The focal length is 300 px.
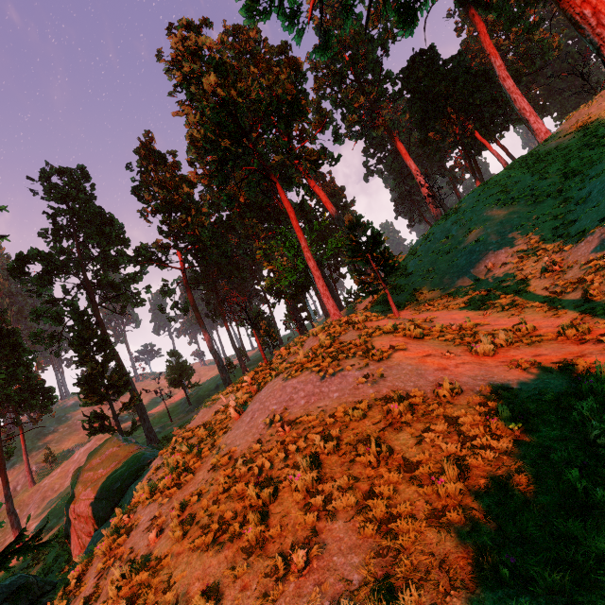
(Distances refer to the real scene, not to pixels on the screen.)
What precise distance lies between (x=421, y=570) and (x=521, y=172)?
2600cm

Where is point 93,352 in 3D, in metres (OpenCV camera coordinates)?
(-20.37, 4.83, 29.42)

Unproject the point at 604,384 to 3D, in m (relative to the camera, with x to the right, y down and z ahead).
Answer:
(4.87, 1.32, 4.88)

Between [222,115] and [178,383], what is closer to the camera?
[222,115]

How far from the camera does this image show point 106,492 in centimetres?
1454

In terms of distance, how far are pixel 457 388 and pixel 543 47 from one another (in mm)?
70390

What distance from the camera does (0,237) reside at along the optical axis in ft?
89.9

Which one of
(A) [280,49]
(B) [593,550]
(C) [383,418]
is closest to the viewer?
(B) [593,550]

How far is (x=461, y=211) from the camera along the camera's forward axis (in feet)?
74.7

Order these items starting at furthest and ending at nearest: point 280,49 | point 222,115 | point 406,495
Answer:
point 280,49
point 222,115
point 406,495

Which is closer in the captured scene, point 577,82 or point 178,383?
point 178,383

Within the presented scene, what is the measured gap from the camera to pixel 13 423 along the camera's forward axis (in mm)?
28391

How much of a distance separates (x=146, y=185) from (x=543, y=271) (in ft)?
113

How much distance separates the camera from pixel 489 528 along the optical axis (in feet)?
11.3

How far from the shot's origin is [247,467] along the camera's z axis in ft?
20.9

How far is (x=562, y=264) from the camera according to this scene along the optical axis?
1288 cm

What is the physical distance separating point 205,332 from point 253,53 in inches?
1226

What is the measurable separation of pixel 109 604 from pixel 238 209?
40.4 meters

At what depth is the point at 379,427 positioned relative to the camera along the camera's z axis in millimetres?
5891

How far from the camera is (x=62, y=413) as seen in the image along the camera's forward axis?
223 feet

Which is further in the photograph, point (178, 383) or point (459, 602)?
point (178, 383)

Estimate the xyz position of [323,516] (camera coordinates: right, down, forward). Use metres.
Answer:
(0.32, 3.18, 4.50)

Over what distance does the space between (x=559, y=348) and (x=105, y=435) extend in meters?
57.8
